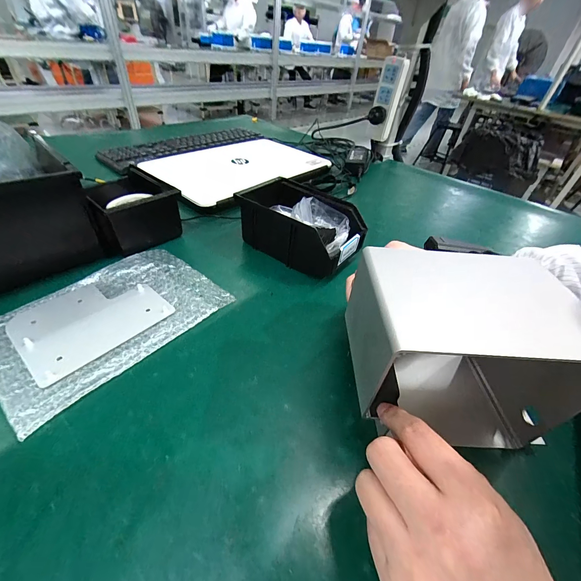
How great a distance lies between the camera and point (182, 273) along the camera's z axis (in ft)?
1.24

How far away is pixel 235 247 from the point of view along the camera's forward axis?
0.44 meters

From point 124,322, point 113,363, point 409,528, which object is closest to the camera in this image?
point 409,528

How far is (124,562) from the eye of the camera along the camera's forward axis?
0.18 meters

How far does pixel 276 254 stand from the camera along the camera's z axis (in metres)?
0.41

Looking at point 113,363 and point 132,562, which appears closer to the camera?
point 132,562

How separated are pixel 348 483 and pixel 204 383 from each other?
15.0cm

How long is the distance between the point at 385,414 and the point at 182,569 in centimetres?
16.2

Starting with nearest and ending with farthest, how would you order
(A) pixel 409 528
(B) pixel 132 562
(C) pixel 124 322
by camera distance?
(A) pixel 409 528 < (B) pixel 132 562 < (C) pixel 124 322

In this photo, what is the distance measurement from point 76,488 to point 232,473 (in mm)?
111

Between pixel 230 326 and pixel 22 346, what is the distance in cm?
19.9

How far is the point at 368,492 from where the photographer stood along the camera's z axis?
0.516 feet

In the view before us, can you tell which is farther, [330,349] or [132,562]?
[330,349]

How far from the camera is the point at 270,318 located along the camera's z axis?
0.34 m

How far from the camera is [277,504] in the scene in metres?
0.21

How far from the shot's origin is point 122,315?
320 mm

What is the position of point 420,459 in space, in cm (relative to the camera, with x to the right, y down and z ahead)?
(7.1, 9.2, 15.4)

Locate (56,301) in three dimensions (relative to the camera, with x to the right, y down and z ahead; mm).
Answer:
(-269, 12, 327)

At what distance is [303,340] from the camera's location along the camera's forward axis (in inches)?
12.56

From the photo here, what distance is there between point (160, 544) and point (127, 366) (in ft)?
0.48

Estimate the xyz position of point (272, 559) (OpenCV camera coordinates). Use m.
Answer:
(-0.012, 0.176, 0.186)

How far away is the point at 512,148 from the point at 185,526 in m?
2.86

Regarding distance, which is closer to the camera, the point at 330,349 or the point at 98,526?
the point at 98,526
